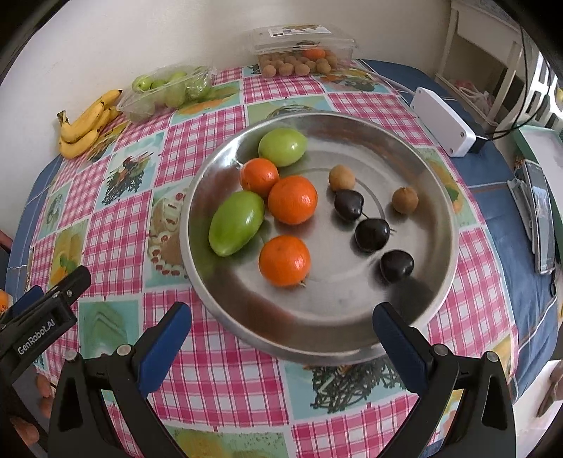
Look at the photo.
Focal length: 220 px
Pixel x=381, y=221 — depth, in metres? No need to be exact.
0.16
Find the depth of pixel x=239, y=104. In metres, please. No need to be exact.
0.27
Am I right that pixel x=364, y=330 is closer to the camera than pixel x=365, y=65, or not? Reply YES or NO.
YES
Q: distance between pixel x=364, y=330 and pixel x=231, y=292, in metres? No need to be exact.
0.10
